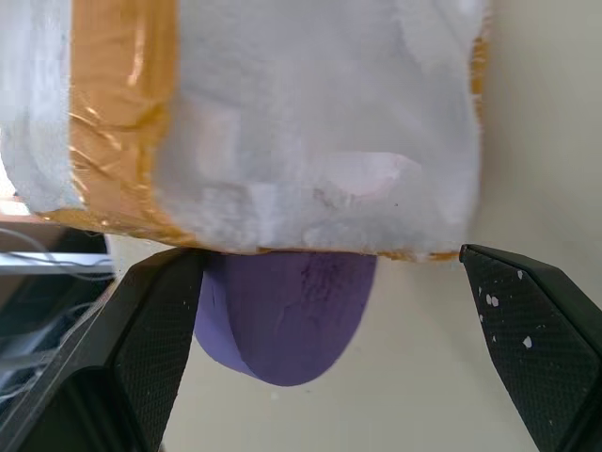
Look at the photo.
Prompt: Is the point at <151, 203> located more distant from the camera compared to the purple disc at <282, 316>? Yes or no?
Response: no

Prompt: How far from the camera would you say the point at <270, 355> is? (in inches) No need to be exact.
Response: 4

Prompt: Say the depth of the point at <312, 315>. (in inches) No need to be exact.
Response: 4

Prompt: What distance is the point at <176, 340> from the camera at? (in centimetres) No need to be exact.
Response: 8

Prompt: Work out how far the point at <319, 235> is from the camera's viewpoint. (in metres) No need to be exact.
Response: 0.08

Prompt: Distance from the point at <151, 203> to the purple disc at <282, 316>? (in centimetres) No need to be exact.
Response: 5

